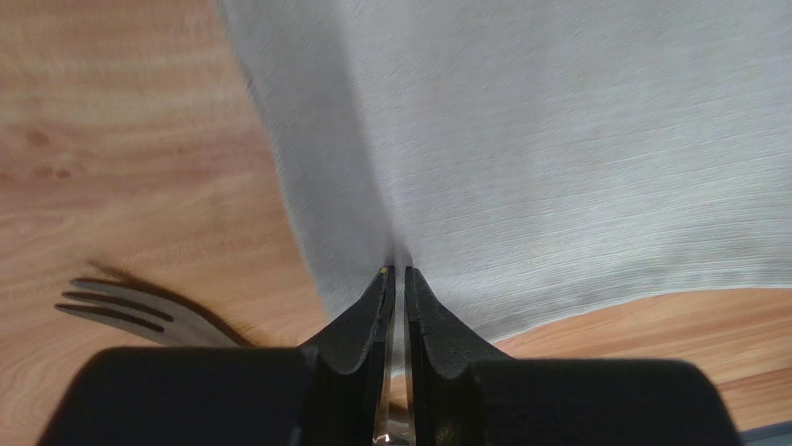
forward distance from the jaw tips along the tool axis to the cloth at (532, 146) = 2.7 cm.
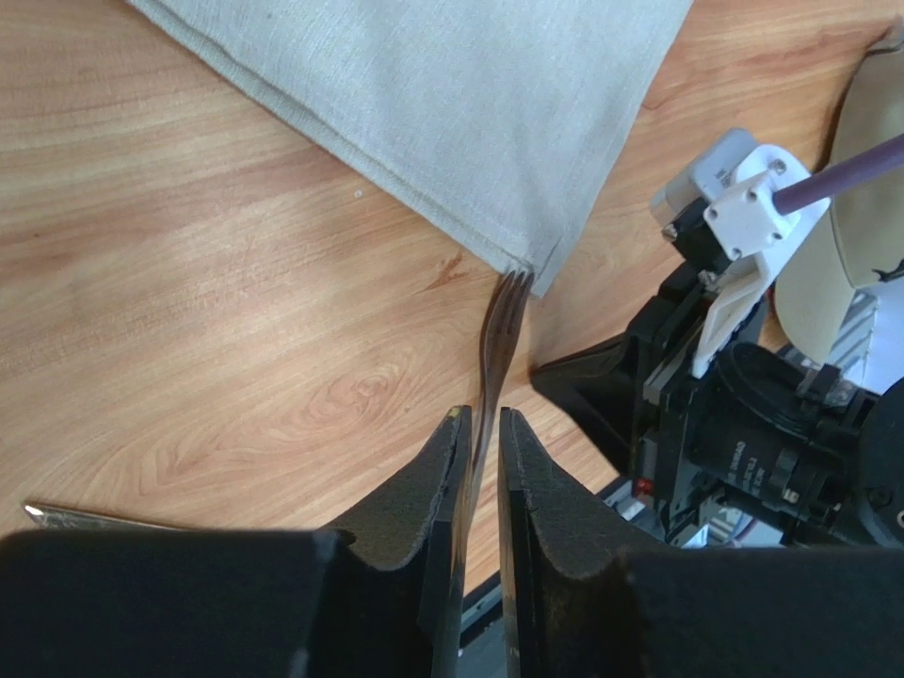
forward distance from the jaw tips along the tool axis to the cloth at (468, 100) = 17.0 cm.
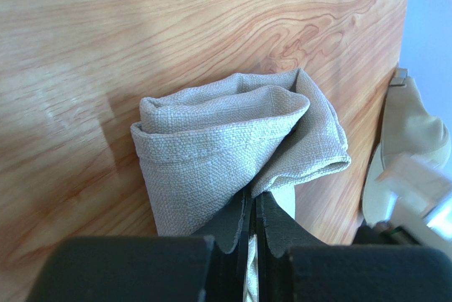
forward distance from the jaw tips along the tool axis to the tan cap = 21.1 cm.
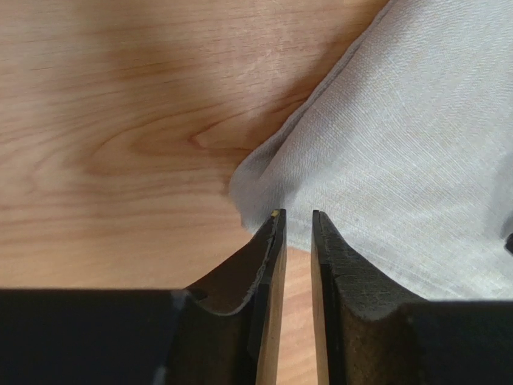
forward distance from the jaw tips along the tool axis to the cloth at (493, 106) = 6.9 cm.
